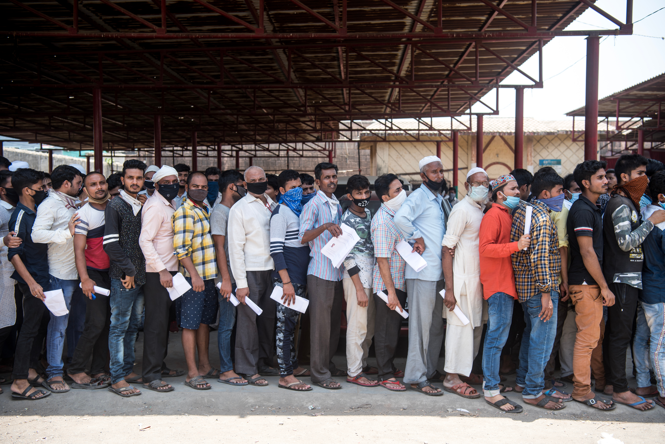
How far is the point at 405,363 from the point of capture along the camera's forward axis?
493cm

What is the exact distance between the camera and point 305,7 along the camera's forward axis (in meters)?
7.21

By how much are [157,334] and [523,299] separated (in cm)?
330

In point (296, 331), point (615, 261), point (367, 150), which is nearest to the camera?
point (615, 261)

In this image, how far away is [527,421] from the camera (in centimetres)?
396

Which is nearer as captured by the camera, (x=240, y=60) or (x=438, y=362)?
(x=438, y=362)

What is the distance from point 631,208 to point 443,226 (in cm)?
161

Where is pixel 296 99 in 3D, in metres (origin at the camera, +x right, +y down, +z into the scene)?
(-1.26, -4.26, 17.05)

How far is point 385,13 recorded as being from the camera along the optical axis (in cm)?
906

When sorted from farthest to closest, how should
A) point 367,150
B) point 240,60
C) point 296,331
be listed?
point 367,150 → point 240,60 → point 296,331

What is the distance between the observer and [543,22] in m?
9.57

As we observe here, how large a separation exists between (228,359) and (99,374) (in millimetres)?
1219

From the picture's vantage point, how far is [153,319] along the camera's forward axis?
14.8 feet

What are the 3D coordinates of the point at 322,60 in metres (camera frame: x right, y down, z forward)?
(-0.24, -3.89, 11.80)

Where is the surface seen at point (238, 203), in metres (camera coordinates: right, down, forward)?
(-0.89, -0.18, 4.65)

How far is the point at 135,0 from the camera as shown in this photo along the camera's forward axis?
826 cm

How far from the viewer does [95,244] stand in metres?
4.50

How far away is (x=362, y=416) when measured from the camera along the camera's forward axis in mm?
4035

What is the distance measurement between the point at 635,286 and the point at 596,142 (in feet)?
14.6

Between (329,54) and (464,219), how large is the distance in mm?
8061

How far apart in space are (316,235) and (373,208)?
3300 millimetres

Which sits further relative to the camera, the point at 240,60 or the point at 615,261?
the point at 240,60
